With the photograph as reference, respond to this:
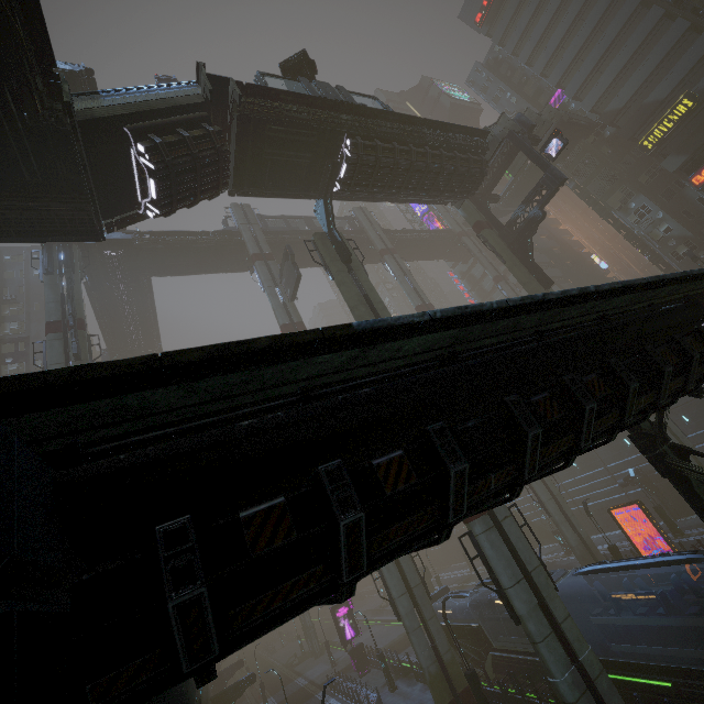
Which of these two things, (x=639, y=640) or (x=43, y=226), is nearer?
(x=43, y=226)

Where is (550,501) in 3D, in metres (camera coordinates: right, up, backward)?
(16.42, -12.33, -29.11)

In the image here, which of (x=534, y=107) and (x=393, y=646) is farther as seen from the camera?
(x=534, y=107)

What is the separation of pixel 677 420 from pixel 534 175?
31.8 metres

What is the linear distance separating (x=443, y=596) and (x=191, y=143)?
108 ft

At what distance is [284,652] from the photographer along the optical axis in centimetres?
5919

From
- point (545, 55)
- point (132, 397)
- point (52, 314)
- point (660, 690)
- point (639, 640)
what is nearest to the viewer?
point (132, 397)

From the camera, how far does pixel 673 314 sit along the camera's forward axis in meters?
7.46

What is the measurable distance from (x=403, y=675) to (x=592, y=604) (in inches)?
796

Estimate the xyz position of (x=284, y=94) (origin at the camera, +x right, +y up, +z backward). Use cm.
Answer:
(-340, 1297, -1770)

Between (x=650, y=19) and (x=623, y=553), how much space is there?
51.0 m

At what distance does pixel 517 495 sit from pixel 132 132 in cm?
1749

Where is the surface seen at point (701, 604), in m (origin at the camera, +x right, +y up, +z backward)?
(13.12, -9.49, -13.23)

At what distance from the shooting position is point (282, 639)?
212ft

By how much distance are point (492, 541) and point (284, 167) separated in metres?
21.3

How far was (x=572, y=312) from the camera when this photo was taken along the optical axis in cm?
604

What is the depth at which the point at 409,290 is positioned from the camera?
39.2 meters

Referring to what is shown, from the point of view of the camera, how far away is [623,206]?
40719 mm

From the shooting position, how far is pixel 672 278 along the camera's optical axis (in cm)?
700

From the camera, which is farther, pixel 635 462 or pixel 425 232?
pixel 425 232

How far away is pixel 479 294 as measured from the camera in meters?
60.6

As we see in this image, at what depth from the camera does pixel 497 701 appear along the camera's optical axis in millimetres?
19141

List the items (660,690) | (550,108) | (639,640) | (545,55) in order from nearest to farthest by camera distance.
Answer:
(660,690) < (639,640) < (550,108) < (545,55)
